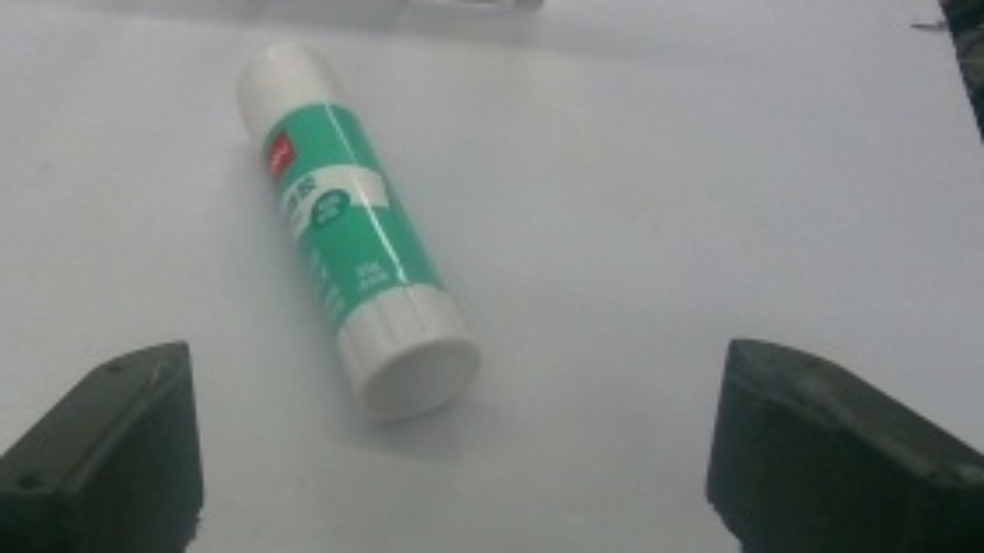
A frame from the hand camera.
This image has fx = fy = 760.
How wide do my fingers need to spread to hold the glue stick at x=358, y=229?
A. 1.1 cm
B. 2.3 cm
B.
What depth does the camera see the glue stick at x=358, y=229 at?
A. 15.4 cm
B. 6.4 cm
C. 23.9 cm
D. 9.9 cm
A.
